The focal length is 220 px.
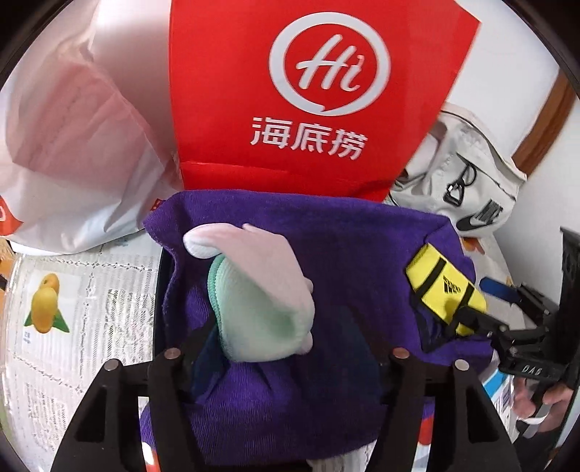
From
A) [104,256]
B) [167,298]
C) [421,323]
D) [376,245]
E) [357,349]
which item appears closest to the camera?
[357,349]

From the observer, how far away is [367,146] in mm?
170

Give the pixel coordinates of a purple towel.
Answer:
(326, 254)

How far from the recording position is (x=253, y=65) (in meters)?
0.106

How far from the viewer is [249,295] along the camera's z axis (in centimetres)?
9.6

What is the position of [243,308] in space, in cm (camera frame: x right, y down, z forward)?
(-2.0, 2.5, 9.7)

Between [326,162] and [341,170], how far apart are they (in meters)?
0.018

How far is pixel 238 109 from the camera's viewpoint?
136mm

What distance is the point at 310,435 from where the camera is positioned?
0.400ft

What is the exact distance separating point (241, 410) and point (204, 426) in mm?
31

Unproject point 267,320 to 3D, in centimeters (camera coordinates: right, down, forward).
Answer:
(-0.9, 3.1, 9.9)

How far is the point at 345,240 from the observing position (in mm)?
225

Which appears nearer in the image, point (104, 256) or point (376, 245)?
point (104, 256)

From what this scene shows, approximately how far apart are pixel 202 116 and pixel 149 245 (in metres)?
0.123

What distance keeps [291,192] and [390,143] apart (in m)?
0.105

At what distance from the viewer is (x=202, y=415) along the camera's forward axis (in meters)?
0.117

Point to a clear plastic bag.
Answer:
[72, 145]

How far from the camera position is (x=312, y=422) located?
128mm

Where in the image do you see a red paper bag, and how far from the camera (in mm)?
(308,91), 126 mm

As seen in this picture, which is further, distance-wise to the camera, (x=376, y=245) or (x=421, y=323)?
(x=376, y=245)
